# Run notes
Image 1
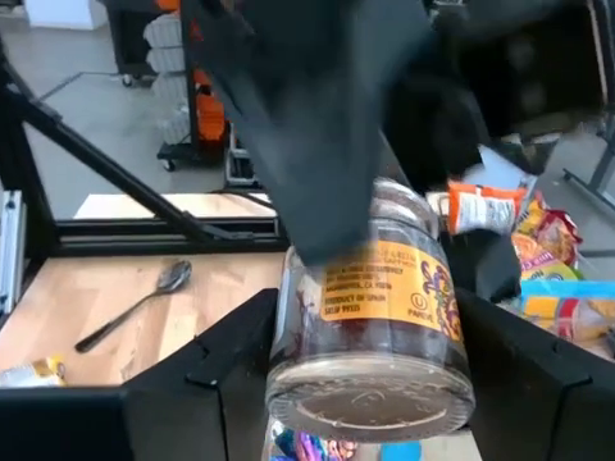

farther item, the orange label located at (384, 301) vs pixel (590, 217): pixel (590, 217)
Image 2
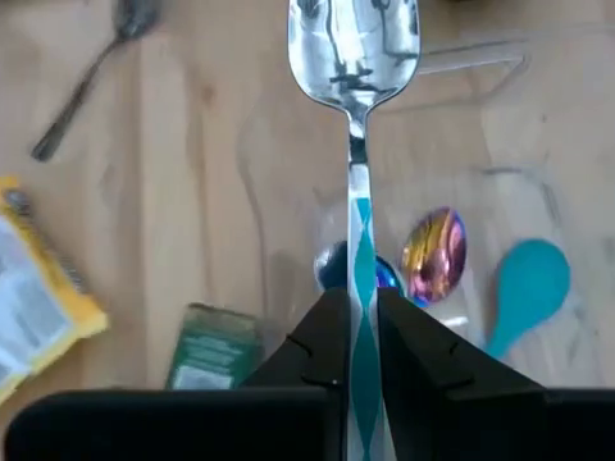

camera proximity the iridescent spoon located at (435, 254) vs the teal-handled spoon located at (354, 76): the teal-handled spoon
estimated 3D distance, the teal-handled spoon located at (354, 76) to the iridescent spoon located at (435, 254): 14.1 centimeters
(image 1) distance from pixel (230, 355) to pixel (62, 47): 574.9 centimeters
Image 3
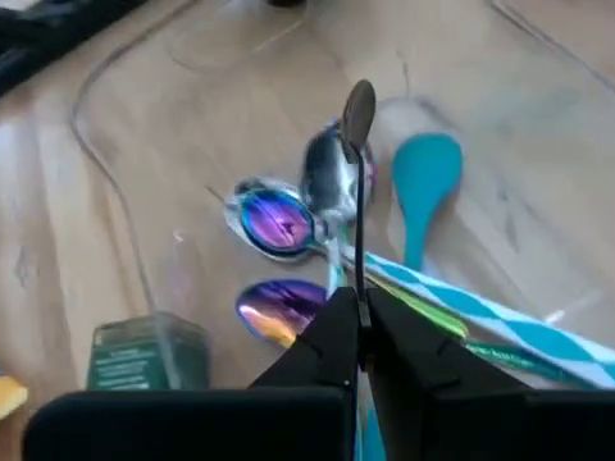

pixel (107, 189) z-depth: 30.4 centimeters
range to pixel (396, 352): 7.2 centimeters
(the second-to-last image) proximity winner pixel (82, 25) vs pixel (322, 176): pixel (322, 176)
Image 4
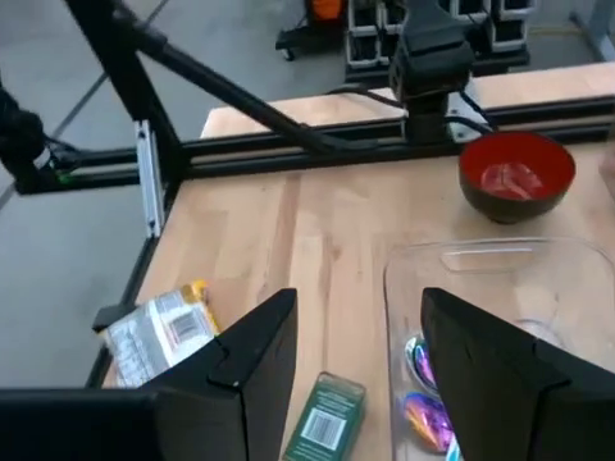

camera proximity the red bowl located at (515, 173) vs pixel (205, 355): pixel (205, 355)
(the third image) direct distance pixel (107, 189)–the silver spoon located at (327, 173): 18.2 centimeters
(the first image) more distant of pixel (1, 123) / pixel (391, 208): pixel (1, 123)
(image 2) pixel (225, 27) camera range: 32.1 centimeters
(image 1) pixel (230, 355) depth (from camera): 6.8 centimeters
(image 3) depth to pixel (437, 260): 20.5 centimeters
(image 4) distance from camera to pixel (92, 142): 228.5 centimeters
